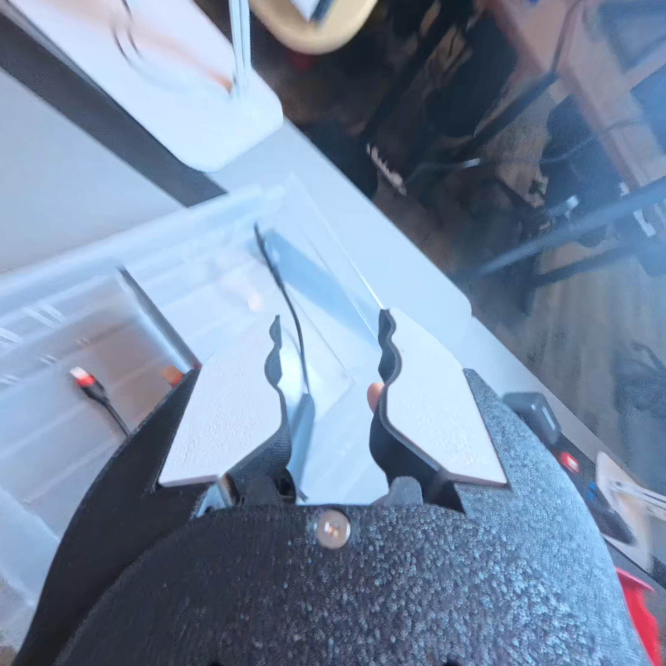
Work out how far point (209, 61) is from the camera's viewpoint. 321 millimetres.
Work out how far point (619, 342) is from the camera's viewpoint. 2551 millimetres.
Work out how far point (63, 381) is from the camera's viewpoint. 212 millimetres.
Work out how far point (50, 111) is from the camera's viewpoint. 245 millimetres.
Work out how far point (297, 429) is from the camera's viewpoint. 273 millimetres.
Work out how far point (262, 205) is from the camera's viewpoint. 227 millimetres.
